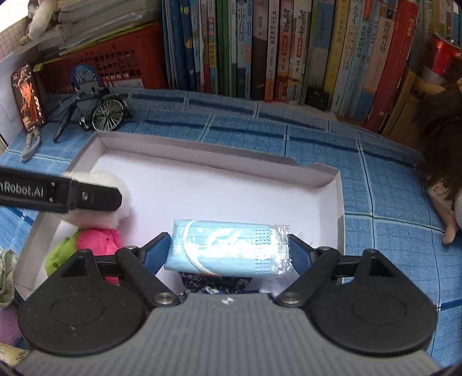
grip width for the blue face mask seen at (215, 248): 3.4 centimetres
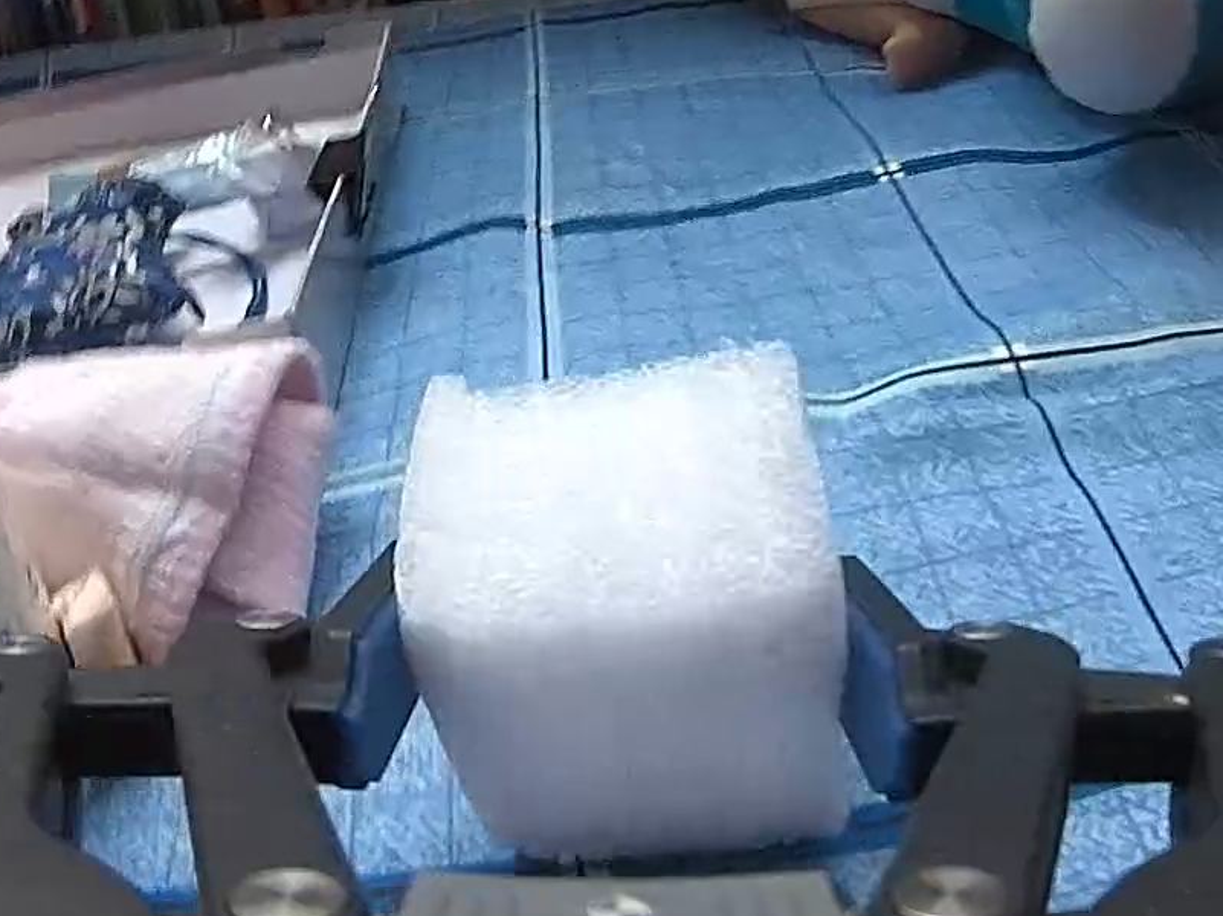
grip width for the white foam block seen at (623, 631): 4.6 centimetres
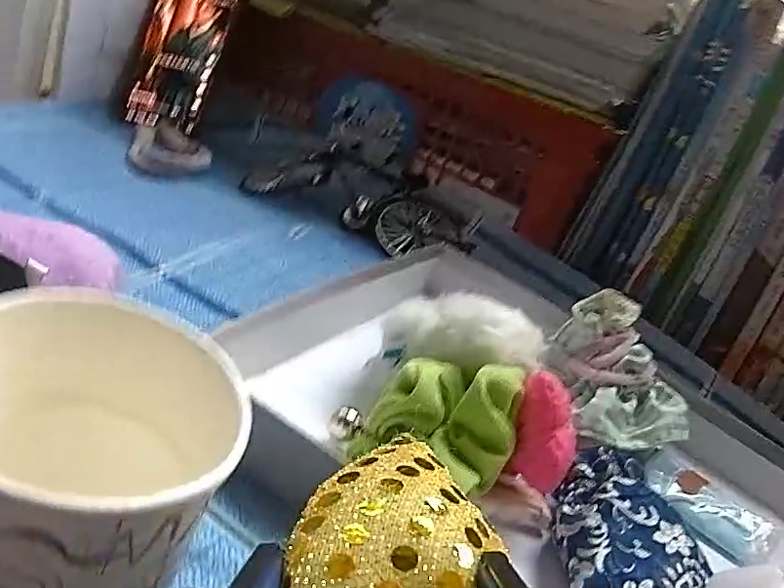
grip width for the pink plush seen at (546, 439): 2.5 centimetres
